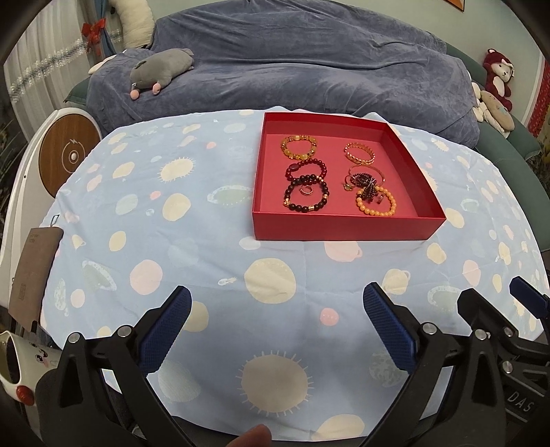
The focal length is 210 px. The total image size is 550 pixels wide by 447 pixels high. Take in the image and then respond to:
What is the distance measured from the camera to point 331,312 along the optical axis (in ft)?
0.64

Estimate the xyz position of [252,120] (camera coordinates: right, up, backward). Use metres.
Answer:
(-0.050, 0.223, -0.419)

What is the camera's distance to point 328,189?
0.962ft

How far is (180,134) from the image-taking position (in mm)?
393

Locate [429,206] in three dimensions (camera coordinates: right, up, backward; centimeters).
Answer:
(21.4, 2.3, -23.7)

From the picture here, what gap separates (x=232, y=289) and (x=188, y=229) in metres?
0.10

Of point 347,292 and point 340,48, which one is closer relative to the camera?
point 347,292

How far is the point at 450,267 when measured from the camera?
0.705 feet

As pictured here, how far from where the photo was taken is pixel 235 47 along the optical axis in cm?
91.7

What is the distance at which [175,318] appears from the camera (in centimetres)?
8.7

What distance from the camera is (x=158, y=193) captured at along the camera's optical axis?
0.29m

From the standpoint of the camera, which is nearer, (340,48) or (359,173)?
(359,173)

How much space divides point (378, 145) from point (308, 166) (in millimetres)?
174

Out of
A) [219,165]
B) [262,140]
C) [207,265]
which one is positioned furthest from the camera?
[219,165]

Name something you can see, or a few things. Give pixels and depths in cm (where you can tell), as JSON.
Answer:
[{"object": "blue-grey blanket", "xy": [292, 58], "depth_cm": 92.9}, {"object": "grey plush", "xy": [160, 68], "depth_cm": 70.7}, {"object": "red open box", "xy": [347, 225], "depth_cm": 21.5}, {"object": "mug", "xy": [17, 371]}, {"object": "light blue planet-print cloth", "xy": [206, 240], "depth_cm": 24.2}, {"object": "red plush", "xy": [498, 75]}]

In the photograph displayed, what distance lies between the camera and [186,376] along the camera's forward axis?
0.496 ft

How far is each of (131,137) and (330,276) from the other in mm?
540

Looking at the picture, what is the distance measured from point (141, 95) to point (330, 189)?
1056 millimetres
